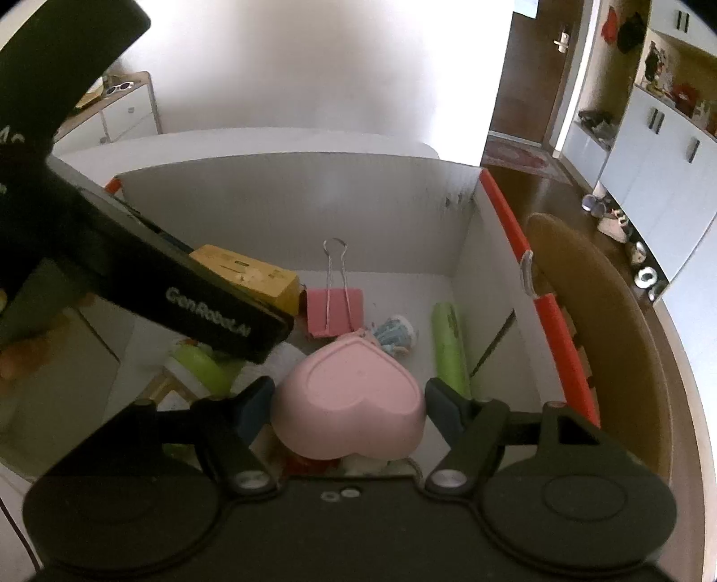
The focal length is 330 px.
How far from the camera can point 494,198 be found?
210 millimetres

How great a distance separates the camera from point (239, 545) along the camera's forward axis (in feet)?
0.130

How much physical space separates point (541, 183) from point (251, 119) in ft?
5.850

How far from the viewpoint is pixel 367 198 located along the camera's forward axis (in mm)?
232

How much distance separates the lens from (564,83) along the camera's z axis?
172.8 centimetres

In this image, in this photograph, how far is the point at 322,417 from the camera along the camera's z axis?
0.112 meters

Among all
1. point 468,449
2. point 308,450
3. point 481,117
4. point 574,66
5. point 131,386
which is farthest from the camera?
point 574,66

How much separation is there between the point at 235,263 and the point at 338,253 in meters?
0.108

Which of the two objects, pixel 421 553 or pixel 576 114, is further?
pixel 576 114

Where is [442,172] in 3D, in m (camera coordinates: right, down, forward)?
(0.063, -0.100, 0.224)

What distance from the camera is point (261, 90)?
0.891 m

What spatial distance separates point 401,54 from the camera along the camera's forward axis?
0.785 metres

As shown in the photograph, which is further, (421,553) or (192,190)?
(192,190)

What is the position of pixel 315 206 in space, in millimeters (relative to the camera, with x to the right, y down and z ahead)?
(-29, -74, 232)

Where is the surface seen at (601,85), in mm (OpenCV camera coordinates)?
(1761, -1600, 1491)

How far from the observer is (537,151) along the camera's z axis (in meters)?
2.134

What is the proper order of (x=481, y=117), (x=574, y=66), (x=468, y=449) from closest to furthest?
(x=468, y=449)
(x=481, y=117)
(x=574, y=66)

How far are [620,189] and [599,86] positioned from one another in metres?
0.991

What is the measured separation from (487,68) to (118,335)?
112.3 centimetres

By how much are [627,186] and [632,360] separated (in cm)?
173.8

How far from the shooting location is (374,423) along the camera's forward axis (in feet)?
0.380

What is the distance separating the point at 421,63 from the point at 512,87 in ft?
5.569

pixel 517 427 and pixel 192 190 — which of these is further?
pixel 192 190
